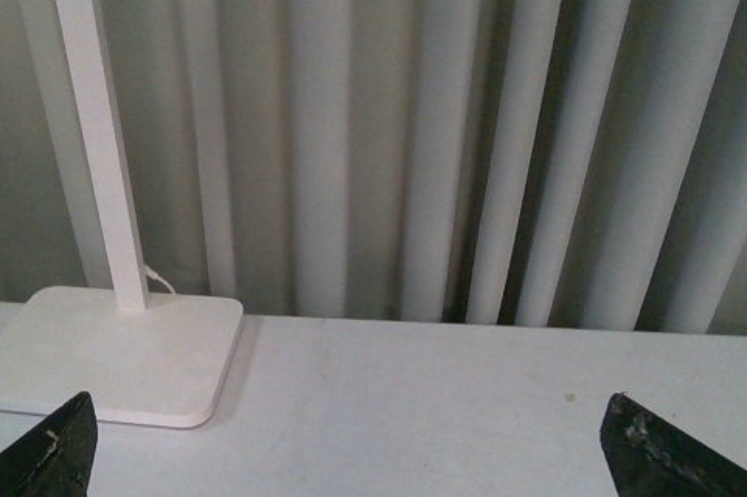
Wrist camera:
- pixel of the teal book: not visible
- the slim white stem located at (x=83, y=90) offset left or right of the jaws: left 6 inches
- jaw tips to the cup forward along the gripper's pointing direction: no cup in view
